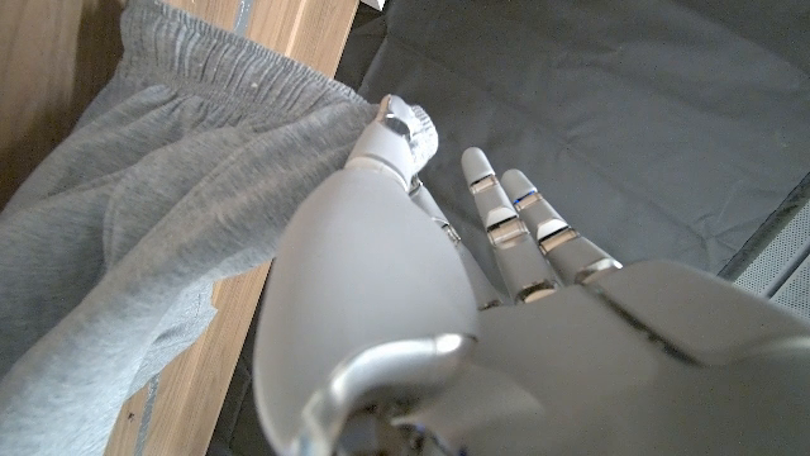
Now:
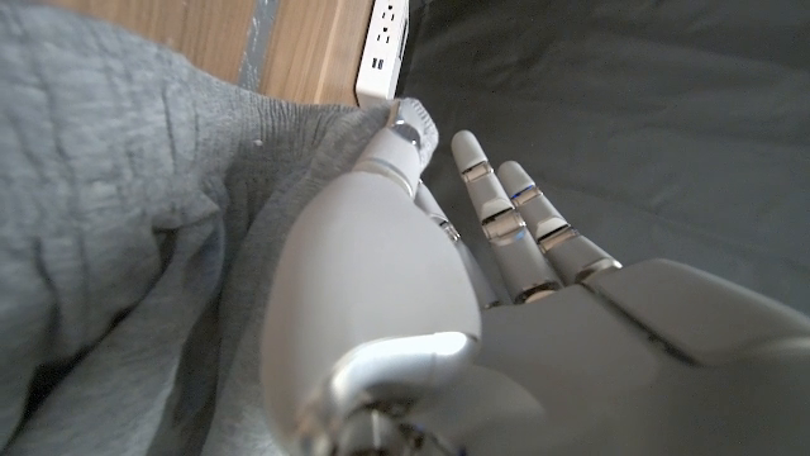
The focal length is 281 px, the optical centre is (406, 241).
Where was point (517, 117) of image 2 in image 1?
[488, 28]
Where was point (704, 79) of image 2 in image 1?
[668, 23]
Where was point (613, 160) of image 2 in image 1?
[557, 86]
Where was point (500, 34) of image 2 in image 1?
out of view
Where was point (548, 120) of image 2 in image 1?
[514, 37]
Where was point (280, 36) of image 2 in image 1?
out of view
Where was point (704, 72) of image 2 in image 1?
[671, 16]
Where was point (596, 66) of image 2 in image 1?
out of view
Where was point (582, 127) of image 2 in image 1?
[541, 49]
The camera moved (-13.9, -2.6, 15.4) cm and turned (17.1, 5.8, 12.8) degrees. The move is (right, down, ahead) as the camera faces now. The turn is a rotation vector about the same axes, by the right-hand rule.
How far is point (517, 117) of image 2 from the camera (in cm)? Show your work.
In image 1: (488, 28)
Lens distortion: small, but non-square pixels can throw off triangulation
Estimated depth: about 42.2 cm
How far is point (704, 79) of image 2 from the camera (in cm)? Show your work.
In image 1: (668, 23)
Lens distortion: small, but non-square pixels can throw off triangulation
Estimated depth: about 41.4 cm
